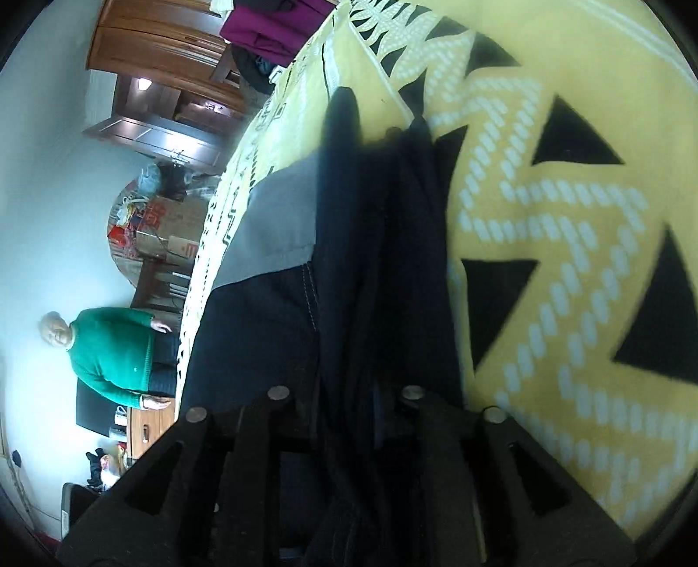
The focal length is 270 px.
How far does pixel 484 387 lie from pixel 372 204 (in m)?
0.099

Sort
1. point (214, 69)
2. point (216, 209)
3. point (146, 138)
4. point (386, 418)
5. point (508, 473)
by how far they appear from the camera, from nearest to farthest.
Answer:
point (508, 473), point (386, 418), point (216, 209), point (214, 69), point (146, 138)

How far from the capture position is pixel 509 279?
0.082 m

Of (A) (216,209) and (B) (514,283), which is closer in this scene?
(B) (514,283)

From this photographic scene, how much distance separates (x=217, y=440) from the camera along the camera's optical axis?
2.42 inches

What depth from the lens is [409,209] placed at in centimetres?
11.9

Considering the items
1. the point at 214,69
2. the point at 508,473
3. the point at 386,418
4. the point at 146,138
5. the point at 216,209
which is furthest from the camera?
the point at 146,138

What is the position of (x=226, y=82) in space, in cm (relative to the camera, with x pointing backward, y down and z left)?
(-131.6, -136.2, 82.8)

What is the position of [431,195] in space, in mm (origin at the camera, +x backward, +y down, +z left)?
(-114, -39, -37)

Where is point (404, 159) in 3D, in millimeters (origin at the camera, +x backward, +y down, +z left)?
(-131, -65, -29)

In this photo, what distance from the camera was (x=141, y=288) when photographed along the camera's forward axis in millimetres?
1553

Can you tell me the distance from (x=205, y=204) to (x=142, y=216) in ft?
1.714

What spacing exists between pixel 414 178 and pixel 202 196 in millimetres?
2117

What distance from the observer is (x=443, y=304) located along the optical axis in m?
0.101

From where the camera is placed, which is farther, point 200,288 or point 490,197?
point 200,288

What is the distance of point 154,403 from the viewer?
37.79 inches

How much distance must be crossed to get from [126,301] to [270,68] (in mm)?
1888

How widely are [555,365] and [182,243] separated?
1.918 meters

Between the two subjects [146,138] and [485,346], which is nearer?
[485,346]

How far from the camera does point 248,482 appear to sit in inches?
1.79

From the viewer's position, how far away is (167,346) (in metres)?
1.143

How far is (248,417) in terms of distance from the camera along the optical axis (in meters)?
0.068

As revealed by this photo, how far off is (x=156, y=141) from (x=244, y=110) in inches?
40.00
